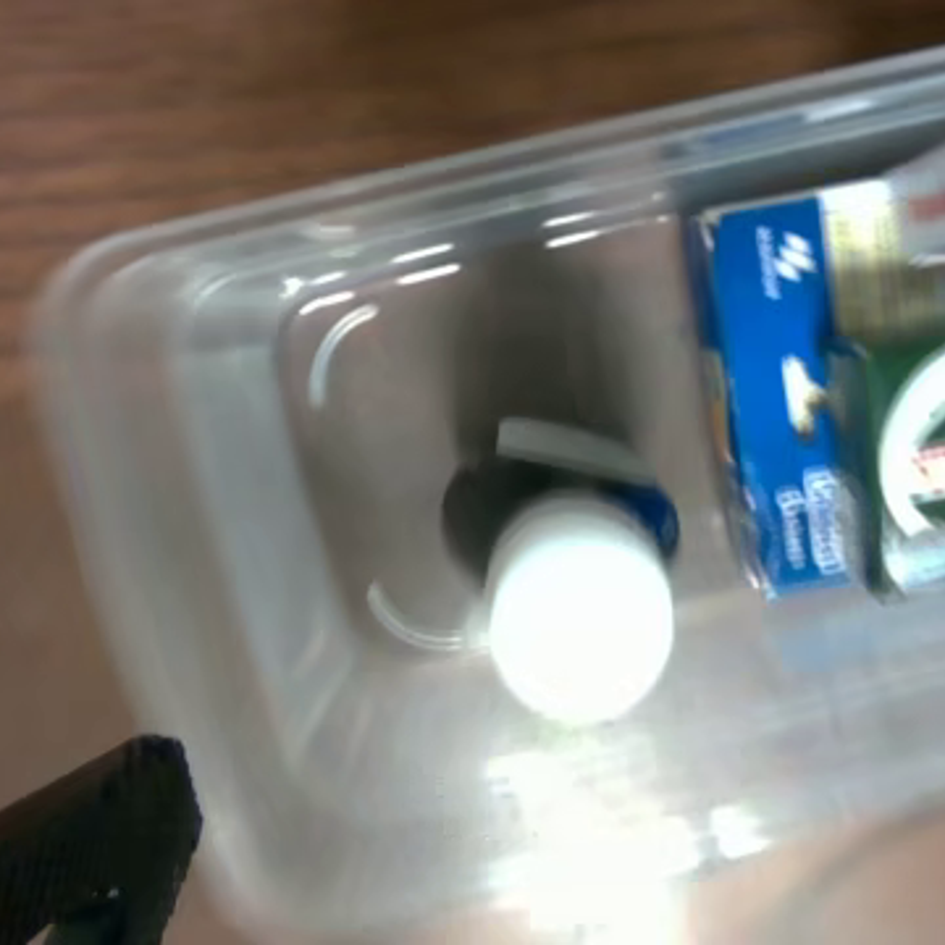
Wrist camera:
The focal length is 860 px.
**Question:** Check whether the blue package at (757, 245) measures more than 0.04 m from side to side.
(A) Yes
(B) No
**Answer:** (B)

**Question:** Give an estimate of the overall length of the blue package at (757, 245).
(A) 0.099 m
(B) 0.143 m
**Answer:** (A)

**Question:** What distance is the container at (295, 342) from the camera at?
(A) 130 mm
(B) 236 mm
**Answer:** (B)

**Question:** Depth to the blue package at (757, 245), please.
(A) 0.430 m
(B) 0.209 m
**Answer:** (B)

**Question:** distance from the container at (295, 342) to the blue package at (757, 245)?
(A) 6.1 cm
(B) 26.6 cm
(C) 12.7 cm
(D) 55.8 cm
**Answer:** (C)

